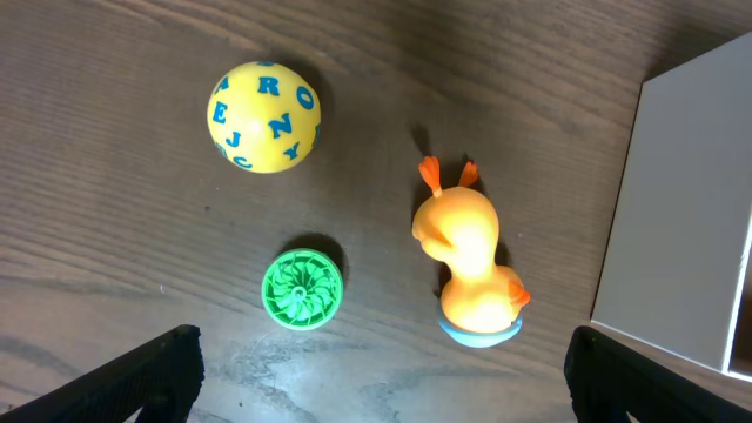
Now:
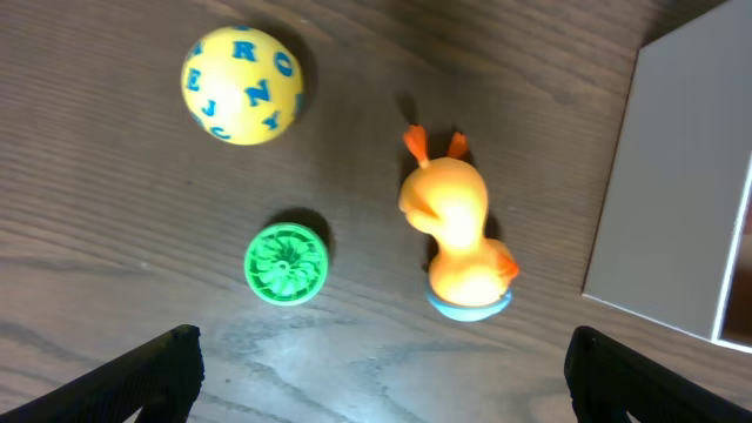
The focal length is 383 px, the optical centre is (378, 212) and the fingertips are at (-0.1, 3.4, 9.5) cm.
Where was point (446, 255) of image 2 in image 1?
[458, 282]
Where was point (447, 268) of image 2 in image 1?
[459, 295]
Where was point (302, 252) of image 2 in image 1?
[318, 277]
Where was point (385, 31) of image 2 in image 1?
[400, 64]
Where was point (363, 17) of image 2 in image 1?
[378, 50]
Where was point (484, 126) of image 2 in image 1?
[494, 155]
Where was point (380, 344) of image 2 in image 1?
[391, 369]
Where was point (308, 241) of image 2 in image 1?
[324, 267]
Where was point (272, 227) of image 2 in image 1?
[289, 253]
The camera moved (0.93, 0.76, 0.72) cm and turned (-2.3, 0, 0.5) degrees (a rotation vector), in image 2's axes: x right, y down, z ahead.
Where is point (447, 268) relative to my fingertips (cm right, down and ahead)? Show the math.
Same point in image 1: (459, 295)
Lens distortion: small, but the parallax is too slight for a reliable depth
Estimated depth ≈ 22.9 cm
Right of the camera = (x - centre x) × depth / focal length = (447 - 378) × 22.9 / 383 = 4.1 cm
Down from the camera = (y - centre y) × depth / focal length = (268 - 212) × 22.9 / 383 = 3.3 cm
Offset = (right, down, depth) - fingertips = (4.1, 3.3, 22.9) - (-0.1, 3.4, 9.5) = (4.2, -0.1, 13.4) cm
Between the fingers? no
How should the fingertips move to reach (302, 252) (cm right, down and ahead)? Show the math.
Same point in image 1: (318, 277)
Lens distortion: small
Without the rotation = (318, 277) rotated by (2.3, 0, -0.5) degrees = (319, 262)
Parallax in x = 319 - 302 = 17 px
Pixels from centre = 319 - 378 = -59 px
Depth = (focal length × move right - pixels from centre × move ahead) / parallax = (383 × 0.93 - (-59) × 0.72) / 17 = (356.19 - (-42.48)) / 17 = 398.67 / 17 = 23.5 cm
Right of the camera = (x - centre x) × depth / focal length = (302 - 378) × 23.5 / 383 = -4.7 cm
Down from the camera = (y - centre y) × depth / focal length = (252 - 212) × 23.5 / 383 = 2.5 cm
Offset = (right, down, depth) - fingertips = (-4.7, 2.5, 23.5) - (-0.1, 3.4, 9.5) = (-4.6, -0.9, 14.0) cm
Between the fingers? no
